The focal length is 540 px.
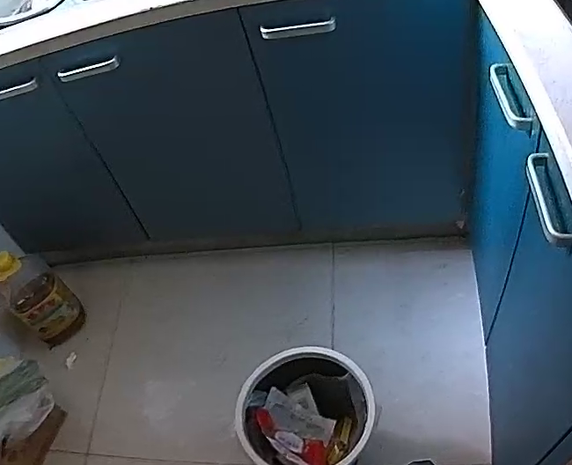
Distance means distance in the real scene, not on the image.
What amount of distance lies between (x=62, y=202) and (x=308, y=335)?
27.74 inches

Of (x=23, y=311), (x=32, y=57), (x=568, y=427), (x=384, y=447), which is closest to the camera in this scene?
(x=568, y=427)

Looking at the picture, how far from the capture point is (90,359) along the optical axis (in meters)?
1.324

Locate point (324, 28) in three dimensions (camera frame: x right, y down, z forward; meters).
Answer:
(0.079, -0.352, 0.894)

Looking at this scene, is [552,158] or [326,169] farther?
[326,169]

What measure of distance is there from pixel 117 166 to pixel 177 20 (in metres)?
0.430

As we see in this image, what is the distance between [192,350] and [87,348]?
0.304 meters

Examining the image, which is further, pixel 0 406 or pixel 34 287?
pixel 34 287

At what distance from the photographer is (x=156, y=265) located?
1.476m

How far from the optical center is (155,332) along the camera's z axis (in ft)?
4.395

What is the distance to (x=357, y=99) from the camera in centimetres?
102.8

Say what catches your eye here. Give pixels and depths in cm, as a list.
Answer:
- white-rimmed trash bin (241,409): 91.4 cm
- cooking oil bottle (42,300): 126.3 cm

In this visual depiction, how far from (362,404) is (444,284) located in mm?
449

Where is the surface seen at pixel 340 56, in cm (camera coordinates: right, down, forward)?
(10.8, -31.8, 94.7)

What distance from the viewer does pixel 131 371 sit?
1283 millimetres

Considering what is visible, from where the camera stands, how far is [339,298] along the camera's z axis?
1.307m

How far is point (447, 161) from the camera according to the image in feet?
3.770

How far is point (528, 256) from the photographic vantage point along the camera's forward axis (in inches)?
28.90
